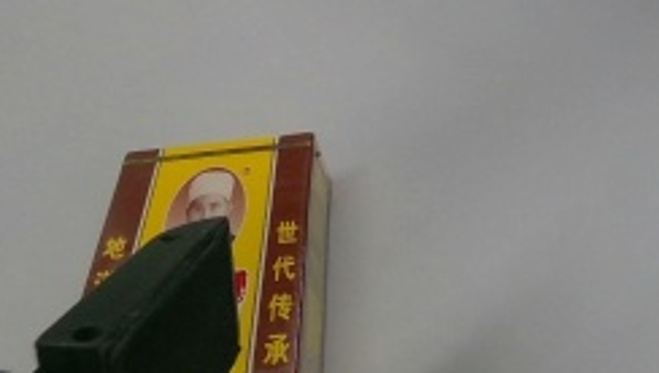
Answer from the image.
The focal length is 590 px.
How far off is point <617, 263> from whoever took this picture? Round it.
15 cm

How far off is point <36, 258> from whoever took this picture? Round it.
20 cm

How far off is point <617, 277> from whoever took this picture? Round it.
15 cm

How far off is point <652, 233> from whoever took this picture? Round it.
16 cm

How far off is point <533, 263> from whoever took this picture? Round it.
16 cm

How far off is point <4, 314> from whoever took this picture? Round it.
19 cm

